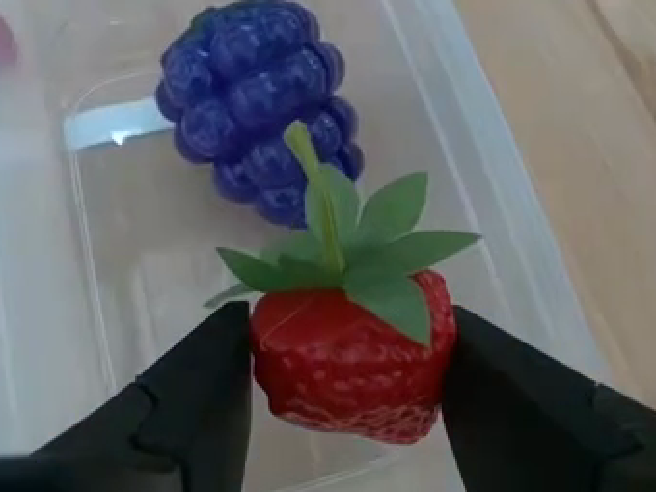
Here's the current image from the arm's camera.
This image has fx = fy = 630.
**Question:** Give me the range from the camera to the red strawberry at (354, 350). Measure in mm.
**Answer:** ~90mm

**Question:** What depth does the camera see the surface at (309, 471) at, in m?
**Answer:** ~0.164m

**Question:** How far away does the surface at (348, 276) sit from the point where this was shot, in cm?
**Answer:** ~9.8cm

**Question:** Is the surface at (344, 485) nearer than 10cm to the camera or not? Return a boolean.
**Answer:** false

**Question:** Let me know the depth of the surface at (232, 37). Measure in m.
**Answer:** ~0.145m

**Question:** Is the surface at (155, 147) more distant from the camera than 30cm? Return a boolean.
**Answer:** false

